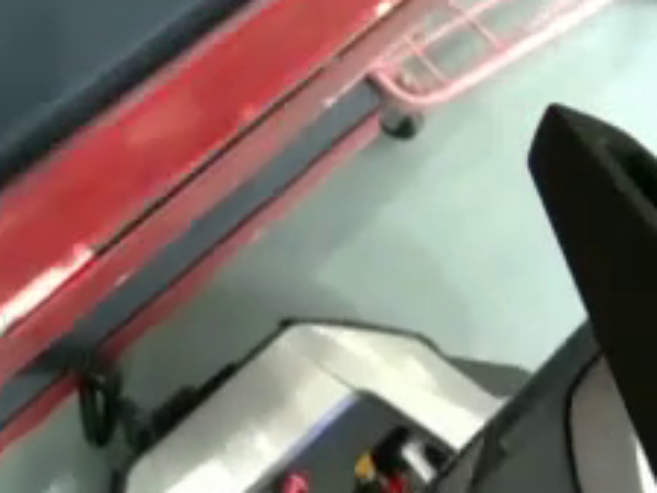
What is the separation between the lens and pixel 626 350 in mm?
119

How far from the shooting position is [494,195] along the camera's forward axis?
1.39 metres

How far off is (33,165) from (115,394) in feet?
2.87

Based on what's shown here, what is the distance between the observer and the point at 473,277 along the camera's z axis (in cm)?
135.4

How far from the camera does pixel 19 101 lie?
9.16 inches

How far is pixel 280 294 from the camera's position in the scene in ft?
4.04

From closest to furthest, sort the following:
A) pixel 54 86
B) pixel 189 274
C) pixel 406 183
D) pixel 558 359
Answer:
pixel 54 86 → pixel 558 359 → pixel 189 274 → pixel 406 183

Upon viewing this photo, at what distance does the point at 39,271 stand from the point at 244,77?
8.1 centimetres

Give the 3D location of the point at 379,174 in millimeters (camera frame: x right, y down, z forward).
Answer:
(62, -96, 1320)

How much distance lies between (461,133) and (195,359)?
49.3 cm

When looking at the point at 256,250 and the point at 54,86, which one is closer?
the point at 54,86

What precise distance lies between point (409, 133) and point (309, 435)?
0.49 meters

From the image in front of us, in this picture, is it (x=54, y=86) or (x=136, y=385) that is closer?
(x=54, y=86)

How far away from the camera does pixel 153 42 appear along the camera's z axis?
25.0 centimetres

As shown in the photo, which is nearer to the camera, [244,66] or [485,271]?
[244,66]

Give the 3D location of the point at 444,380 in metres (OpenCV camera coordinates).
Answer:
(0.113, 0.138, 1.076)

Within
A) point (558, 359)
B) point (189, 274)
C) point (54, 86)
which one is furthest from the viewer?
point (189, 274)

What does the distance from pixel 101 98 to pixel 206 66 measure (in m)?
0.03

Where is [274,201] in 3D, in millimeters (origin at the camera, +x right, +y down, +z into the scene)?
(-67, -54, 1165)

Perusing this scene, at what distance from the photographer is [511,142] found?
55.65 inches

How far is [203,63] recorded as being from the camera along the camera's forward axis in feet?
0.84

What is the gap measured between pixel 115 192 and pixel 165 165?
0.060ft

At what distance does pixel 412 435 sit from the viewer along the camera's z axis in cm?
108.8
